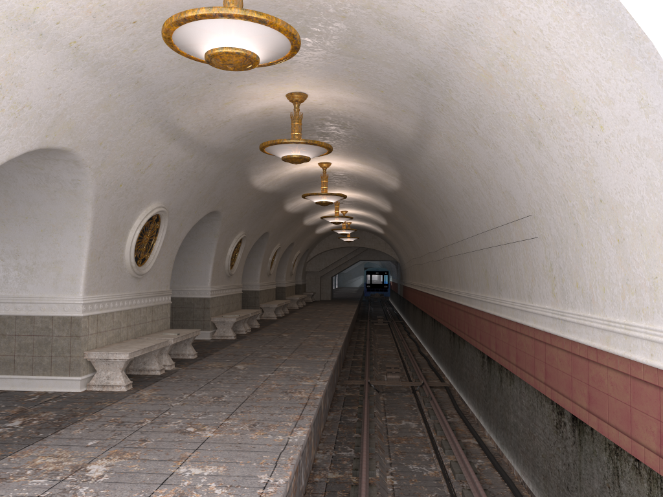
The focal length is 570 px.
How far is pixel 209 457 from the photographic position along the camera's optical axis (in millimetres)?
4818

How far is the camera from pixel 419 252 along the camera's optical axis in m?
18.8

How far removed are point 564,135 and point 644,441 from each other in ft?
7.33

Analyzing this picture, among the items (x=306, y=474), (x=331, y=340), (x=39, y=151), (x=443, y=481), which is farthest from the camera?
(x=331, y=340)

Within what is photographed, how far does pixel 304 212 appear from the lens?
1989 centimetres

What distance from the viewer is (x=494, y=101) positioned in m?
5.13

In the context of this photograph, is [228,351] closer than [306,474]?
No

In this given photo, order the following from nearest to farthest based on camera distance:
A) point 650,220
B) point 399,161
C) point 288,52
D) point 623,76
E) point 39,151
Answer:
point 623,76 → point 650,220 → point 288,52 → point 39,151 → point 399,161

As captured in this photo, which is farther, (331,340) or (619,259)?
(331,340)

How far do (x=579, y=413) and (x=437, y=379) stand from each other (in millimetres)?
9277

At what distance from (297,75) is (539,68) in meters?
3.72

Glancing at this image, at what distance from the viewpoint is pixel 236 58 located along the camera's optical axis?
4115mm

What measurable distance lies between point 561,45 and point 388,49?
2354 mm

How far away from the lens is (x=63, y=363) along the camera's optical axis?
7451 millimetres

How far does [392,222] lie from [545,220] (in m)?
15.1

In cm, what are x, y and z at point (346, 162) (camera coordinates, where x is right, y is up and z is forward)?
(33, 187, 1242)

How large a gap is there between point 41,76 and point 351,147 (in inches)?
258

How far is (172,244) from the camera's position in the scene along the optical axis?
10.5m

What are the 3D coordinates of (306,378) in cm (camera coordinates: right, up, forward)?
(-37, -193, 848)

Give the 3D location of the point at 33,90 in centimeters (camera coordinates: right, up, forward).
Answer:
(-263, 139, 506)

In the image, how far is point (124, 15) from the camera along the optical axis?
4.93 metres

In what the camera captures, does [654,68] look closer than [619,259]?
Yes

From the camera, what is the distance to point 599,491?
15.9 feet
